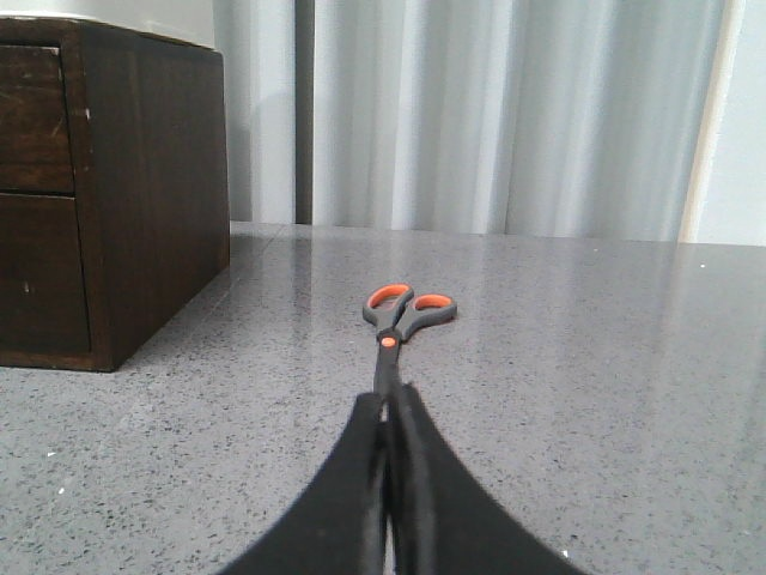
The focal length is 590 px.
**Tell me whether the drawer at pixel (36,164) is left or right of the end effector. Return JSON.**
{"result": "left"}

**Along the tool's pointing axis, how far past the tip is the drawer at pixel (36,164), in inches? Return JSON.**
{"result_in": 9.3}

